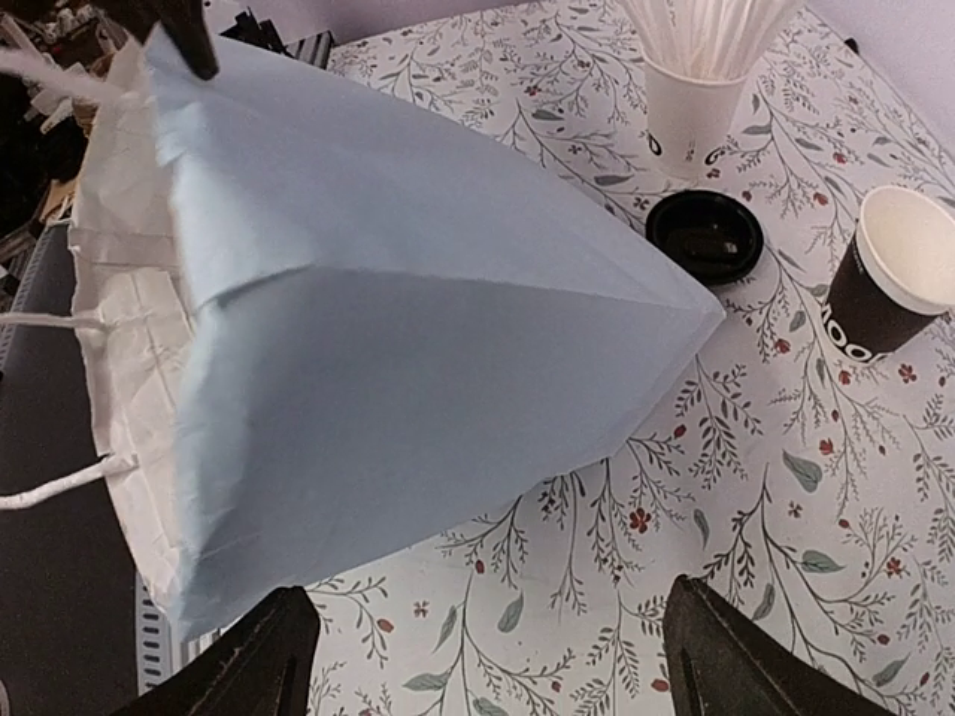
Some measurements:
In the gripper's frame, the white cup seen at (691,112)'s up/down displacement from the approach line is 11.1 centimetres up.
In the gripper's frame, the black paper cup seen at (893,284)'s up/down displacement from the approach line is 3.2 centimetres up.
In the gripper's frame, the black round lid's up/down displacement from the approach line is 2.1 centimetres up.
The remaining forward travel before the fingers are even with the black paper cup seen at (893,284) is 14.5 centimetres.
Laterally, the white cup seen at (691,112) lies away from the gripper tips by 15.7 centimetres right.
